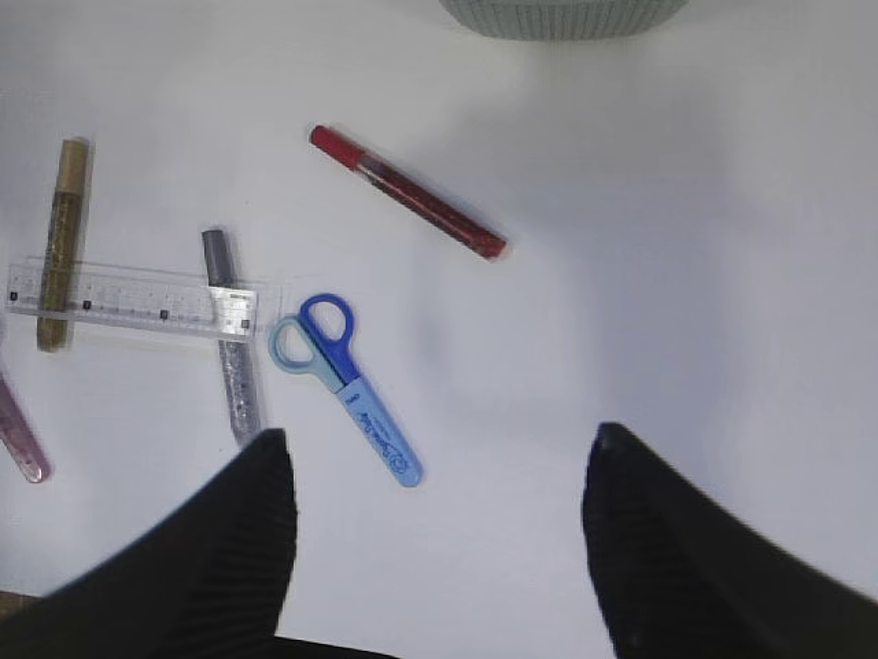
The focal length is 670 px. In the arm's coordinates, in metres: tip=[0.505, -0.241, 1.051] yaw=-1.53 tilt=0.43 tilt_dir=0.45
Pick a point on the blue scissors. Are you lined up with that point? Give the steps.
Blue scissors: at (345, 390)
Spot straight below the gripper: (510, 331)
Gap right in the image ≈ -0.094 m
Gap up in the image ≈ -0.034 m
Image right, in the arm's axes = (cos(yaw), sin(yaw)) = (cos(-1.53), sin(-1.53)) = (0.041, -0.999)
Image up, in the arm's axes = (-sin(yaw), cos(yaw)) = (0.999, 0.041)
Move = gap right × image right + gap up × image up = -0.094 × (0.041, -0.999) + (-0.034) × (0.999, 0.041) = (-0.038, 0.093) m
New position = tip + move = (0.505, -0.241) + (-0.038, 0.093) = (0.467, -0.148) m
Distance to move = √((-0.038)² + 0.093²) = 0.100 m
Lined up (within 0.02 m)? 0.100 ≥ 0.02, so no
